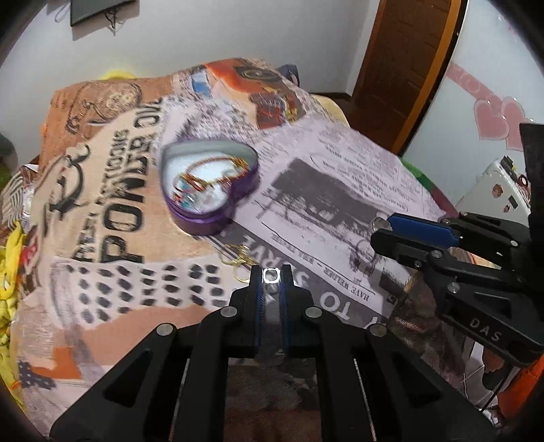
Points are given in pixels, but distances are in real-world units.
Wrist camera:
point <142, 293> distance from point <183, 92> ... 56.0 centimeters
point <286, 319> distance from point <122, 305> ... 11.5 centimeters
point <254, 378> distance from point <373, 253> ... 14.2 centimeters
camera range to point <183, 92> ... 47.0 centimeters
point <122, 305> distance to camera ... 10.8 centimeters
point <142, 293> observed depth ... 12.3 centimeters
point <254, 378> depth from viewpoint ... 9.9 centimeters
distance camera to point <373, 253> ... 17.2 centimeters
